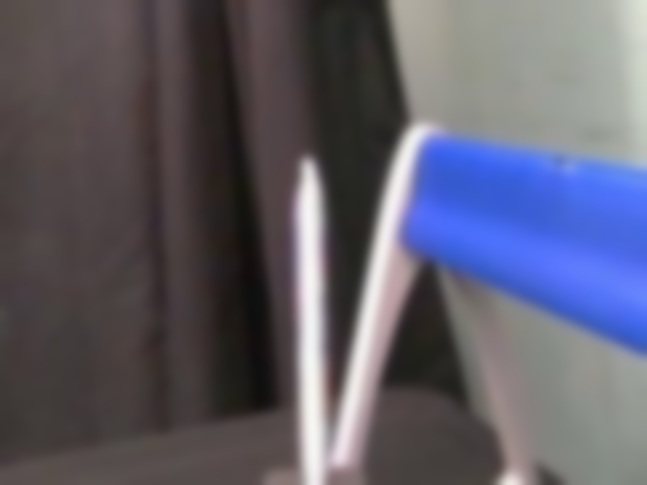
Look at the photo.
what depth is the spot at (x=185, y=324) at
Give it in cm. around 103.6 cm
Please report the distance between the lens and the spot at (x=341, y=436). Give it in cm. around 52.0 cm
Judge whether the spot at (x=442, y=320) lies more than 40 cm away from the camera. yes
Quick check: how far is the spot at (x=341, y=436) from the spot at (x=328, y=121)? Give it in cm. around 48.8 cm
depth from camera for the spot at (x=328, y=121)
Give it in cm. around 93.3 cm
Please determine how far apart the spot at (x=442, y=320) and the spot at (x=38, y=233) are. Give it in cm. around 58.6 cm
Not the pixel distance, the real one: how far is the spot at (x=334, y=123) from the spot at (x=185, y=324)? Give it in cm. around 32.0 cm
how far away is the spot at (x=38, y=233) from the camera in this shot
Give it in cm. around 116.2 cm
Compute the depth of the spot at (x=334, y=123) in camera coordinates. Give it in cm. around 94.6 cm
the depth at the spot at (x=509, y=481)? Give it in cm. around 59.1 cm
